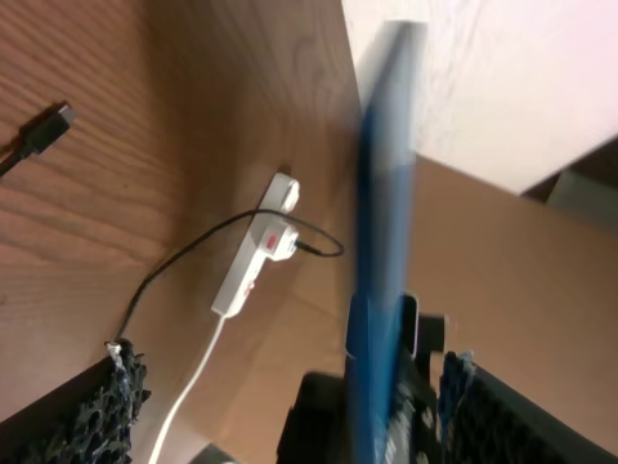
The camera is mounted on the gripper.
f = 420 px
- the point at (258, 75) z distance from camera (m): 0.392
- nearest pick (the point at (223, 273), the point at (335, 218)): point at (223, 273)
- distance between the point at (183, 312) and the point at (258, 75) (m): 0.274
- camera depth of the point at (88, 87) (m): 0.225
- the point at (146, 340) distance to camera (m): 0.425
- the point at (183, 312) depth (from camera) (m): 0.480
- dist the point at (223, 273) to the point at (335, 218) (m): 0.487
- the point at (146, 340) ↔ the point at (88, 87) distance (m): 0.282
